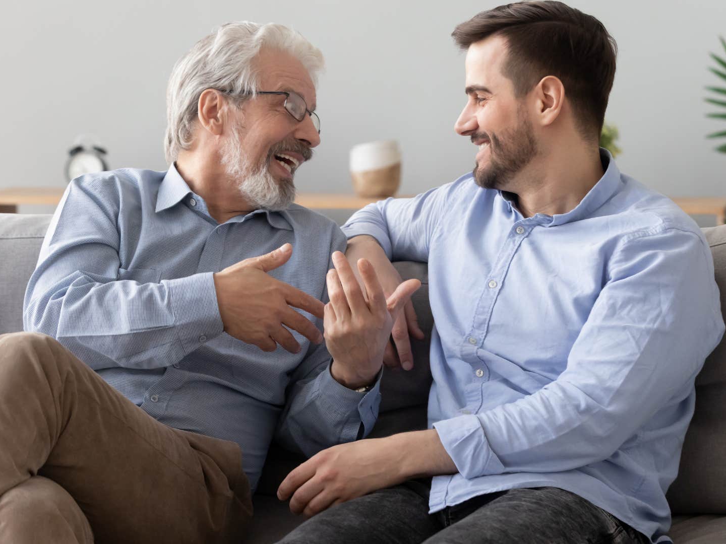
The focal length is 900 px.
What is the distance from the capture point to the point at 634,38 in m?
3.48

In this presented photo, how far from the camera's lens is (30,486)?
3.87ft

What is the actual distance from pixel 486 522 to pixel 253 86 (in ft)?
3.35

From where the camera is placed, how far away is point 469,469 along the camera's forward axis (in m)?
1.35

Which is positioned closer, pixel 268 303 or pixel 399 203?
pixel 268 303

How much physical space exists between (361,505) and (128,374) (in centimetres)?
52

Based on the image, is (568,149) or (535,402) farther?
(568,149)

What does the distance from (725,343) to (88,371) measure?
1049mm

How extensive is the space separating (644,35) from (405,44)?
3.14 ft

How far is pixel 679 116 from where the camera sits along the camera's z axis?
138 inches

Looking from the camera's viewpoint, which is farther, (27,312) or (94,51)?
(94,51)

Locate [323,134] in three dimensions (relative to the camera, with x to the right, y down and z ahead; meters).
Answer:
(-0.17, -0.59, 3.87)

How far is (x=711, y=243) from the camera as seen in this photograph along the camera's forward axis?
5.27 feet

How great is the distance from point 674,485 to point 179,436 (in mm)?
860

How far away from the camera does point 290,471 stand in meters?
1.77

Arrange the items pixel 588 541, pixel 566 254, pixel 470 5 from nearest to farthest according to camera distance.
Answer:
pixel 588 541 < pixel 566 254 < pixel 470 5

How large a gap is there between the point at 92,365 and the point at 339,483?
20.7 inches

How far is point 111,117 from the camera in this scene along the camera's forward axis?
4.03 meters

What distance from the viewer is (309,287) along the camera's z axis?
1732mm

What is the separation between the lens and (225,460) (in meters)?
1.54

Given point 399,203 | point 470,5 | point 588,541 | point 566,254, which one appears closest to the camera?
point 588,541

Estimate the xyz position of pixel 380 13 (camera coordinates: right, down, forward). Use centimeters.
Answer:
(7, -108, 374)

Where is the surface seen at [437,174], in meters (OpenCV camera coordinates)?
(0.31, -0.41, 3.78)
